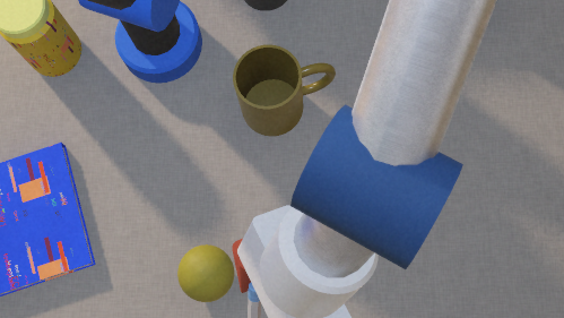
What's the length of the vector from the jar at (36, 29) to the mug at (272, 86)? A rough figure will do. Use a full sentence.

The segment joining the jar at (36, 29) and the mug at (272, 86) has a length of 255 mm.

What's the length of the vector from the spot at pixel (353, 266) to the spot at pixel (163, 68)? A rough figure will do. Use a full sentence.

The segment joining the spot at pixel (353, 266) and the spot at pixel (163, 68) has a length of 434 mm.

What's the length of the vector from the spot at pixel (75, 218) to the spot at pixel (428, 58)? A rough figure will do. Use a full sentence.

The segment joining the spot at pixel (75, 218) and the spot at pixel (428, 58) has a length of 520 mm.

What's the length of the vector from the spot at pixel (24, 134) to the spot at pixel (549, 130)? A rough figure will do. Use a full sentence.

The segment joining the spot at pixel (24, 134) and the spot at pixel (549, 130) has a length of 572 mm.

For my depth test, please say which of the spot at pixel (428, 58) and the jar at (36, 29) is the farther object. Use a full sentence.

Ranking the spot at pixel (428, 58) and the jar at (36, 29) by depth, the farther comes out as the jar at (36, 29).

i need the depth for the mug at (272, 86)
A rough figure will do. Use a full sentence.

The distance between the camera and the mug at (272, 86) comes out to 760 mm.

